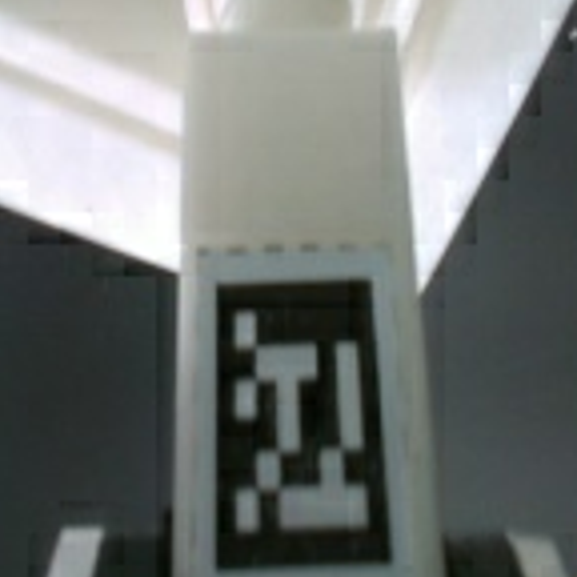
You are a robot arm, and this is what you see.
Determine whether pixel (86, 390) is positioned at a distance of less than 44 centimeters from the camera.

Yep.

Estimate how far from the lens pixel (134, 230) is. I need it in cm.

Around 13.7 centimeters.

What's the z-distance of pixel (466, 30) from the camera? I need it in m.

Roughly 0.117 meters from the viewpoint.

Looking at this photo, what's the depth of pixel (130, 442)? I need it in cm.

It's about 22.8 centimeters away.

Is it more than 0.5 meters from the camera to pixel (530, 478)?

Nope.

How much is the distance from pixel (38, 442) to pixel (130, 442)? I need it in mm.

~33 millimeters

